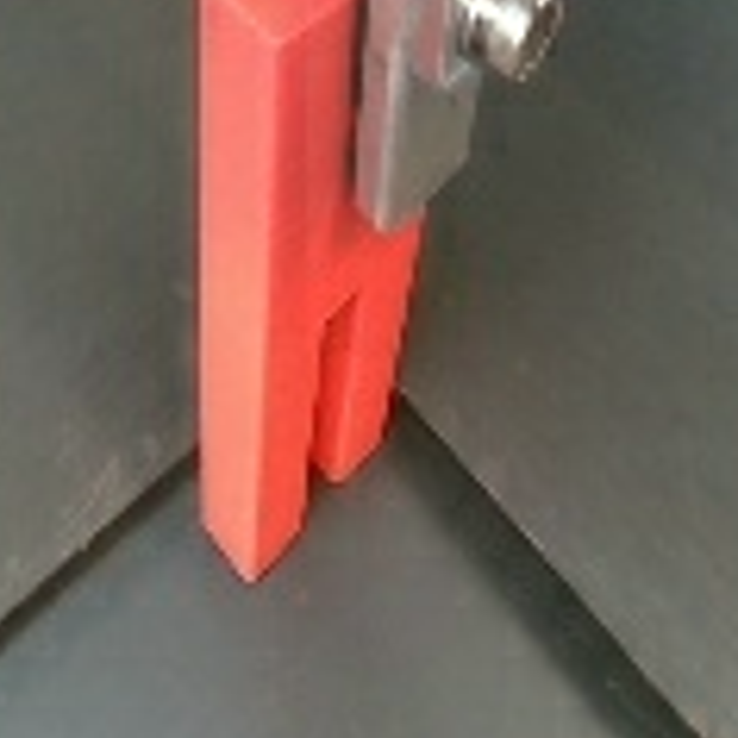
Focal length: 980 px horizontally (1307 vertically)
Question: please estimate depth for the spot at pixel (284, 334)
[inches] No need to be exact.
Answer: 6 inches

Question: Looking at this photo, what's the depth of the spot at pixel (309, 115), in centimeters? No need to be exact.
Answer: 13 centimeters

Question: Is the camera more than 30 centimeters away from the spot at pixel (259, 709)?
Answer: no

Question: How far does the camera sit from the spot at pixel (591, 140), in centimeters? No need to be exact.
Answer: 19 centimeters

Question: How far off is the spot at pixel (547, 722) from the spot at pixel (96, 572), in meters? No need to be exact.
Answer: 0.09 meters

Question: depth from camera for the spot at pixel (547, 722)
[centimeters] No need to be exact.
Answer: 18 centimeters

